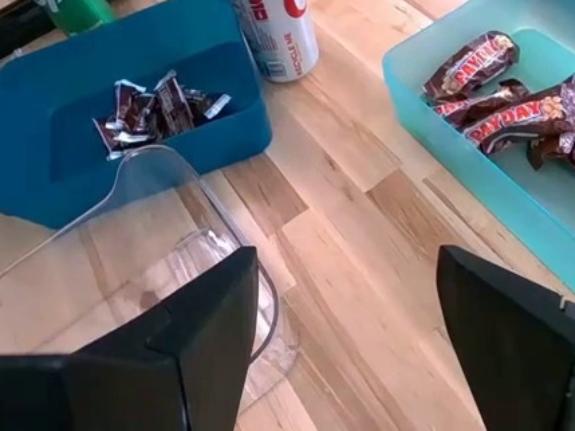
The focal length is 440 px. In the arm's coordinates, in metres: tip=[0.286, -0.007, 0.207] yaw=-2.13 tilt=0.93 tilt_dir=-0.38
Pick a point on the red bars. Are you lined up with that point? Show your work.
Red bars: pixel (572, 117)
Where the gripper would land if lowered straight down: (405, 382)
Gap right in the picture ≈ 0.137 m
Gap up in the picture ≈ 0.165 m
Picture right, in the arm's axes = (cos(yaw), sin(yaw)) = (cos(-2.13), sin(-2.13)) = (-0.531, -0.848)
Picture up, in the arm's axes = (-sin(yaw), cos(yaw)) = (0.848, -0.531)
Move = gap right × picture right + gap up × picture up = 0.137 × (-0.531, -0.848) + 0.165 × (0.848, -0.531) = (0.067, -0.204) m
Goal = tip + move = (0.286, -0.007) + (0.067, -0.204) = (0.353, -0.211) m
Distance to move = √(0.067² + (-0.204)²) = 0.215 m
Lined up (within 0.02 m)? 0.215 ≥ 0.02, so no
